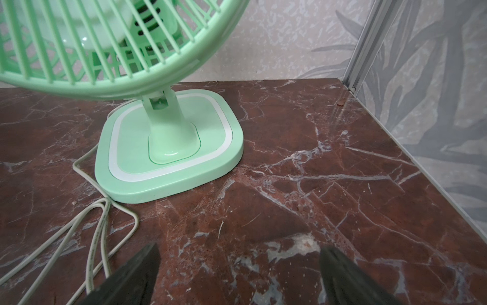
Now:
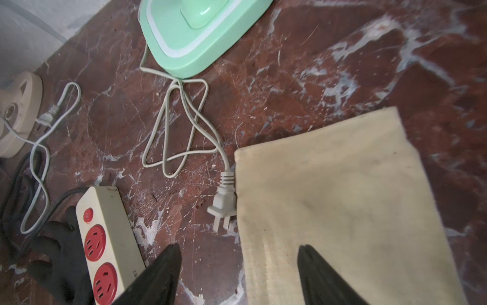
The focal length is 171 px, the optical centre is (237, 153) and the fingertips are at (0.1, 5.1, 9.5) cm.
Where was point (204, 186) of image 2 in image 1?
out of view
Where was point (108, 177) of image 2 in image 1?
out of view
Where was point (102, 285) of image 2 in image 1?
out of view
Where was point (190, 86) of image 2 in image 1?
[118, 213]
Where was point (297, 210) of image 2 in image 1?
out of view
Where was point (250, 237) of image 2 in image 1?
out of view
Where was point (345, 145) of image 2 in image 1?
out of view
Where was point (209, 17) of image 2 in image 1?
[172, 159]
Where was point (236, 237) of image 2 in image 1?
out of view
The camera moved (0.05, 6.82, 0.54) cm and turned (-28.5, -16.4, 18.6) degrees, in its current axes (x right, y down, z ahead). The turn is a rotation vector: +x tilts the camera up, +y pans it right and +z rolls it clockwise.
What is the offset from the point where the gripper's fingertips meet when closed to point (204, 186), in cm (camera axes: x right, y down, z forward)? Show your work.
In image 1: out of view, so can't triangulate
Estimated depth ≈ 18.9 cm
Right of the camera ≈ -3.6 cm
Down from the camera ≈ 3.4 cm
Offset = (right, down, depth) − fingertips = (-3.6, 3.4, 18.9) − (0.1, 5.1, 9.5) = (-3.7, -1.7, 9.4) cm
Would the fingertips close on that exact spot? no
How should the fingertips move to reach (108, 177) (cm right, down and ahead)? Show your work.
In image 1: out of view, so can't triangulate
Estimated depth ≈ 26.0 cm
Right of the camera ≈ -19.6 cm
Down from the camera ≈ 3.4 cm
Offset = (right, down, depth) − fingertips = (-19.6, 3.4, 26.0) − (0.1, 5.1, 9.5) = (-19.7, -1.7, 16.5) cm
Would the fingertips close on that exact spot? no
